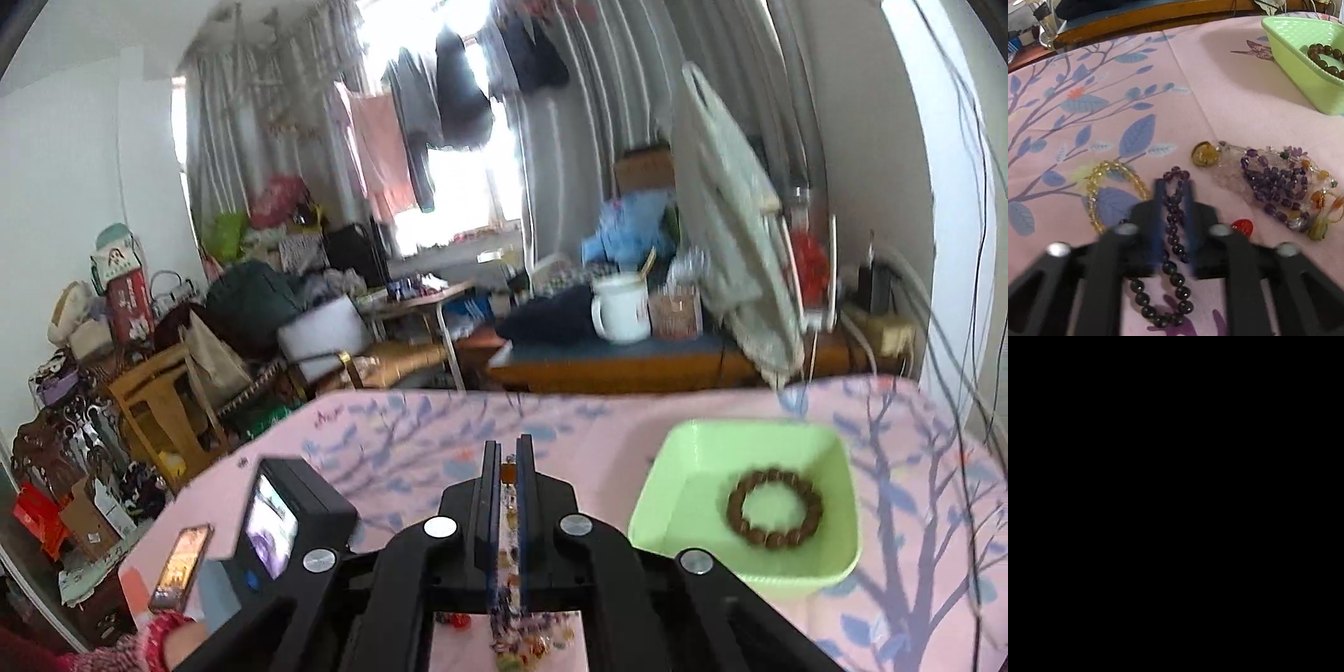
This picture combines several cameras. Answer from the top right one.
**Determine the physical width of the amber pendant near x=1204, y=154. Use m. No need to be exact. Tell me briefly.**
Measured across, the amber pendant near x=1204, y=154 comes to 0.02 m.

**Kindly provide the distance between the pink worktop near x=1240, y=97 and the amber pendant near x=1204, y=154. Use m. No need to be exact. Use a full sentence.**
The amber pendant near x=1204, y=154 lies at a distance from the pink worktop near x=1240, y=97 of about 0.08 m.

